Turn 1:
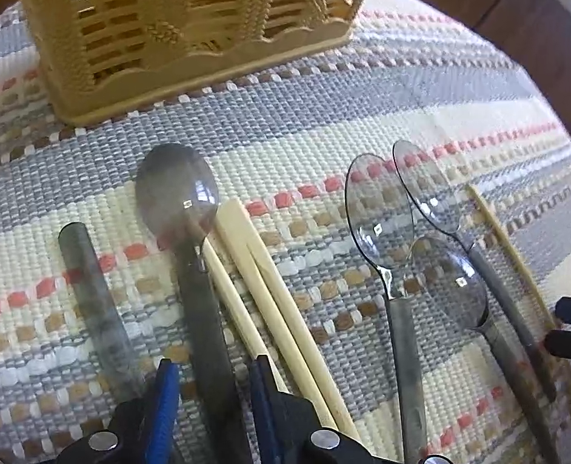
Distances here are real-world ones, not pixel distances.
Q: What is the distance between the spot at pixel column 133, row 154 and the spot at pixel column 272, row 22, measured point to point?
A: 9.5 cm
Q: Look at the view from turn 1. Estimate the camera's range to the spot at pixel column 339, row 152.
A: 18.0 cm
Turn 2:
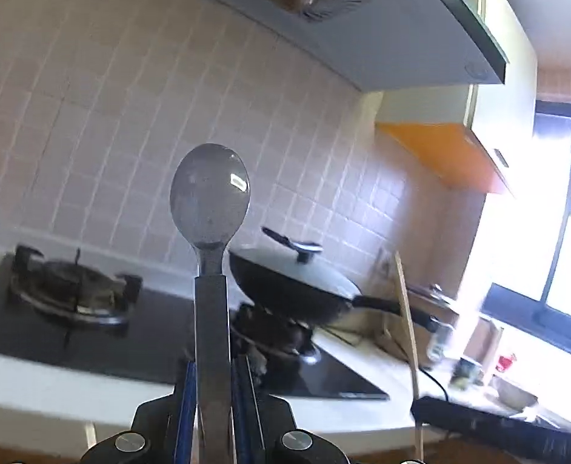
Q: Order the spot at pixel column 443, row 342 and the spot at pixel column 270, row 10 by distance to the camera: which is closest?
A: The spot at pixel column 270, row 10
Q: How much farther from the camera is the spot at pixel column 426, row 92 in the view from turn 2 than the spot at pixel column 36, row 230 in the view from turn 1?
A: 93.1 cm
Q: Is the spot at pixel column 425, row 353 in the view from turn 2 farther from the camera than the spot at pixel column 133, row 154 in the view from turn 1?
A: Yes
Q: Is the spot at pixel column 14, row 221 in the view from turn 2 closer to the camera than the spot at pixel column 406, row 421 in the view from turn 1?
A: No
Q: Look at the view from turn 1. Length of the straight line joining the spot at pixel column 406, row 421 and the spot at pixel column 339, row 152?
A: 12.5 cm
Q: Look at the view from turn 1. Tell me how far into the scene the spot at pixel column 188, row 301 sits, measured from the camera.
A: 13.2 cm
